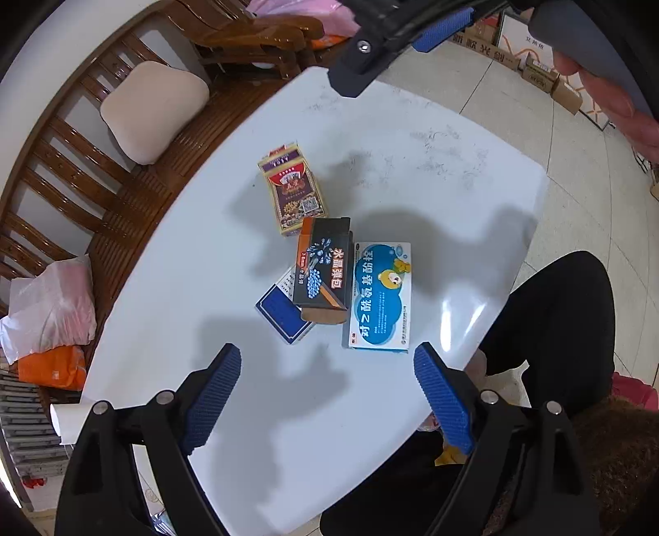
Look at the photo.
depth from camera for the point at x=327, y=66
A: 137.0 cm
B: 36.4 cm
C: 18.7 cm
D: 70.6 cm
D
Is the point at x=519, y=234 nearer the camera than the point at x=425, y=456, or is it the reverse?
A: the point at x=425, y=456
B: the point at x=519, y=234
B
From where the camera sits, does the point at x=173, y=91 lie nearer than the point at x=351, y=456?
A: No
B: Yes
A
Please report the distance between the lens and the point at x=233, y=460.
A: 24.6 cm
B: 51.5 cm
A
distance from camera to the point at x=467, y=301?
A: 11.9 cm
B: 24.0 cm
B
